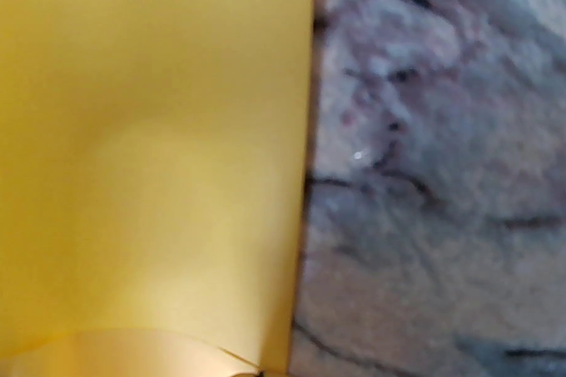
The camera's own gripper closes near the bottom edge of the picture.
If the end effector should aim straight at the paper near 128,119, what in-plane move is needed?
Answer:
Shift 3.1 cm to the left and 5.2 cm up.
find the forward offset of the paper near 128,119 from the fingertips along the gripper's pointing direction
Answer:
Around 2.1 cm forward.
